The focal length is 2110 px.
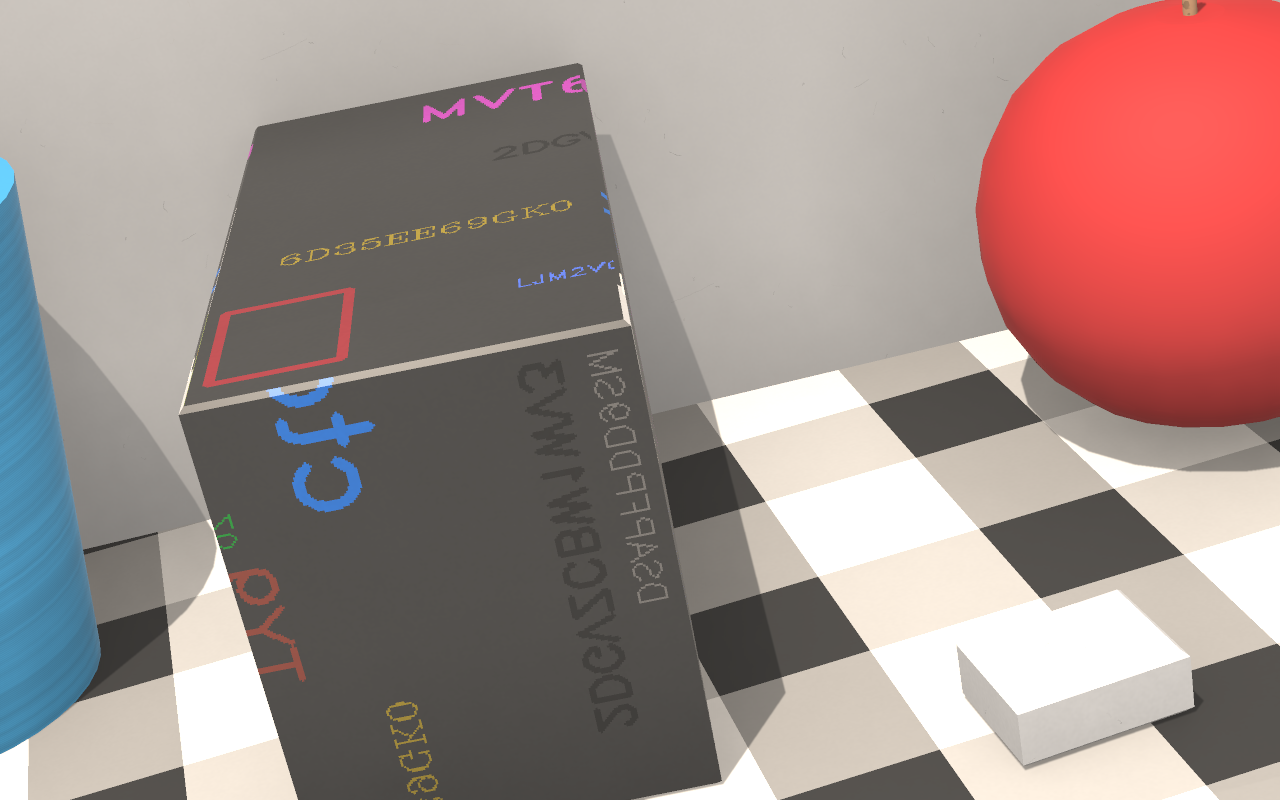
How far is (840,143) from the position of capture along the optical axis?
0.42 m

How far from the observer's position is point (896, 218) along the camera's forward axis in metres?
0.43

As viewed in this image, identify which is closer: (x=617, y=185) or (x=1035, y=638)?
(x=1035, y=638)

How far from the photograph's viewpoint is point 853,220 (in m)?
0.43

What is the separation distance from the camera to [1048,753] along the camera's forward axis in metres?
0.31

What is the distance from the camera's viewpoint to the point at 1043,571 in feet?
1.18

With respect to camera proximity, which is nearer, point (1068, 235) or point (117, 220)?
point (1068, 235)

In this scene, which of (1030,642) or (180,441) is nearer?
(1030,642)

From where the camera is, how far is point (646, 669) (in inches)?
12.28

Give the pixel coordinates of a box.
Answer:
(445, 458)

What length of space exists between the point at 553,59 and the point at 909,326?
0.10m

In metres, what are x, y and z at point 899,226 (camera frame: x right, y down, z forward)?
(0.053, -0.035, 0.430)

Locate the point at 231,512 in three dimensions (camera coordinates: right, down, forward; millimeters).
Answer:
(-57, 16, 295)

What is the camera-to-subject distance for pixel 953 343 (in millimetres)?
443

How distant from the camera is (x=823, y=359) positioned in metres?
0.44

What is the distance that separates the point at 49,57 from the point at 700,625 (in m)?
0.16

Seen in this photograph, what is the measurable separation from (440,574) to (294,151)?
0.11 metres

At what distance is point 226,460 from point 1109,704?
0.13m
